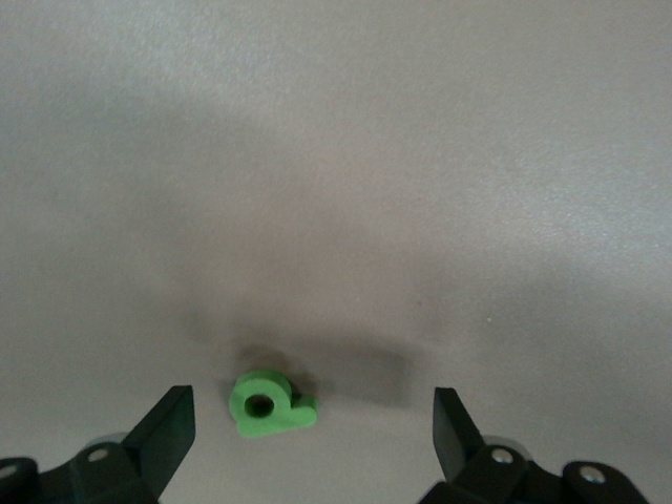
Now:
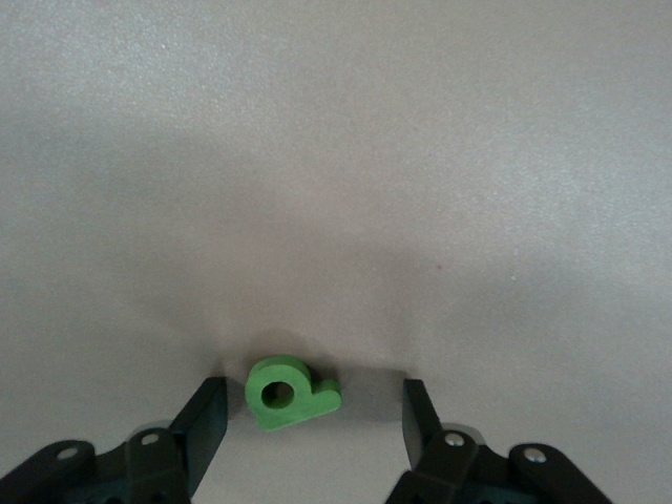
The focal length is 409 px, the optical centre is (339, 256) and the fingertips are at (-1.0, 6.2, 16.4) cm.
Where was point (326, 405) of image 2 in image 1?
[303, 419]
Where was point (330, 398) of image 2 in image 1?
[306, 414]
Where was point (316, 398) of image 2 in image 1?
[294, 412]
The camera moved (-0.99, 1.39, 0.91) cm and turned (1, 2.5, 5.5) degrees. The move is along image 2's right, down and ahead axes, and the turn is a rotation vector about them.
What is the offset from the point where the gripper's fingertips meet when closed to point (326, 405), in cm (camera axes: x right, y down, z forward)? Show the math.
Same point in image 1: (303, 419)
Lens distortion: small
With the camera's turn undone = (303, 419) rotated by (-1, -2.5, -5.5) degrees = (301, 432)
Shift in y = 432 - 405 = 27 px
Pixels from centre = 432 - 256 = 176 px
Depth = (focal length * move down - pixels from centre * move ahead) / shift = (409 * 1.39 - 176 * 0.91) / 27 = (568.51 - 160.16) / 27 = 408.35 / 27 = 15.1 cm
Right of the camera = (x - centre x) * depth / focal length = (326 - 339) * 15.1 / 409 = -0.5 cm
Down from the camera = (y - centre y) * depth / focal length = (405 - 256) * 15.1 / 409 = 5.5 cm
From the fingertips = (right, down, depth) - fingertips = (-0.5, 5.5, 15.1) - (-1.0, 6.2, 16.4) = (0.5, -0.7, -1.3) cm
Would the fingertips close on that exact spot? yes
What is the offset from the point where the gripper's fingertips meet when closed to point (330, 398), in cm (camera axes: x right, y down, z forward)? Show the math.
Same point in image 1: (306, 414)
Lens distortion: small
With the camera's turn undone = (306, 414) rotated by (-1, -2.5, -5.5) degrees = (304, 426)
Shift in y = 426 - 398 = 28 px
Pixels from centre = 426 - 256 = 170 px
Depth = (focal length * move down - pixels from centre * move ahead) / shift = (409 * 1.39 - 170 * 0.91) / 28 = (568.51 - 154.7) / 28 = 413.81 / 28 = 14.8 cm
Right of the camera = (x - centre x) * depth / focal length = (330 - 339) * 14.8 / 409 = -0.3 cm
Down from the camera = (y - centre y) * depth / focal length = (398 - 256) * 14.8 / 409 = 5.1 cm
From the fingertips = (right, down, depth) - fingertips = (-0.3, 5.1, 14.8) - (-1.0, 6.2, 16.4) = (0.7, -1.1, -1.6) cm
Would the fingertips close on that exact spot? maybe
